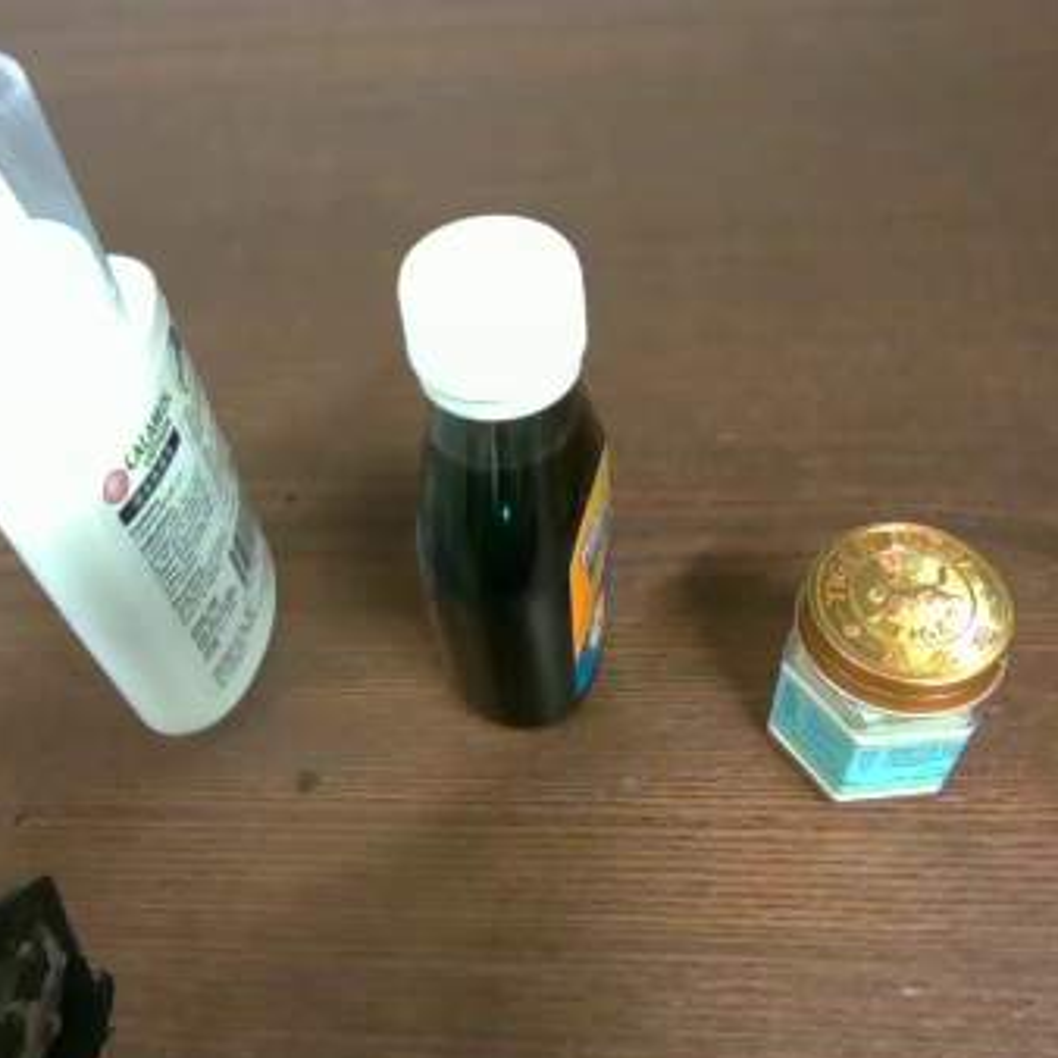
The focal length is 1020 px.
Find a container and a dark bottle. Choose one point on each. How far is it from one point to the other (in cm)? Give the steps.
Container: at (890, 677), depth ≈ 18.6 cm
Dark bottle: at (493, 308), depth ≈ 16.2 cm
Gap in the image plane ≈ 9.4 cm
Depth gap = 18.6 - 16.2 = 2.4 cm
Total distance = √(gap in the image plane² + depth gap²) = √(9.4² + 2.4²) = 9.7 cm
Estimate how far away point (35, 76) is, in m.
0.463
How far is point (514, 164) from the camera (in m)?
0.393
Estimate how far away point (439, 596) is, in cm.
20.4
